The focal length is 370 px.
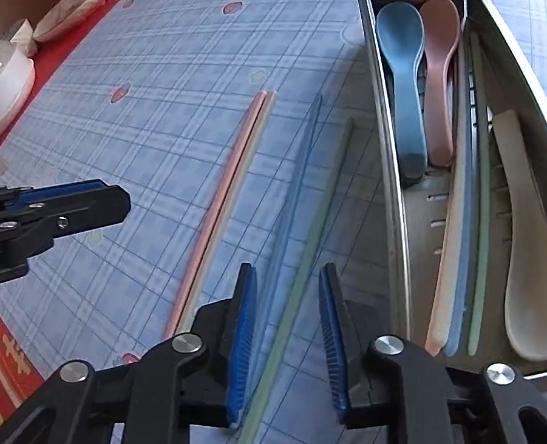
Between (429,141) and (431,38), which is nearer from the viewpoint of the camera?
(429,141)

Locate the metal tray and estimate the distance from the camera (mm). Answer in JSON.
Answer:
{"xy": [533, 120], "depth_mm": 158}

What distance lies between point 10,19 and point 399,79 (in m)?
0.887

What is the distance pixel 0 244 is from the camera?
104 millimetres

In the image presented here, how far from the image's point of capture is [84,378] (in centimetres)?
6.8

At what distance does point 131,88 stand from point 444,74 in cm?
31.2

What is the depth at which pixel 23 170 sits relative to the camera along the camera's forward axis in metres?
0.384

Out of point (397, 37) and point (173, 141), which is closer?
point (397, 37)

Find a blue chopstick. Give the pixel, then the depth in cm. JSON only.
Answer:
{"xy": [297, 174], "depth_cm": 23.6}

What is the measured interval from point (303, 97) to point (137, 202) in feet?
0.497

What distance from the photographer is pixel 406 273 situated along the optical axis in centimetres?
14.6

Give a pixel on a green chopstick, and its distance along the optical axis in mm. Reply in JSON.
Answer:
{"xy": [324, 199], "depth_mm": 221}

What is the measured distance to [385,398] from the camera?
0.228 ft

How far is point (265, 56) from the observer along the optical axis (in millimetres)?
306

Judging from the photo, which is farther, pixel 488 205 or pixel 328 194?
pixel 328 194

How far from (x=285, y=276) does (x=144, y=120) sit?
0.213 meters

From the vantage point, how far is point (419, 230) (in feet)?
0.626

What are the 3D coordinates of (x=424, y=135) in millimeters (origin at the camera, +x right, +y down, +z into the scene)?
(83, -46, 189)

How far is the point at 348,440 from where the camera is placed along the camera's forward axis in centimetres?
15.8

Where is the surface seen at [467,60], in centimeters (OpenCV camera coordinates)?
(13.7, -11.1, 21.9)
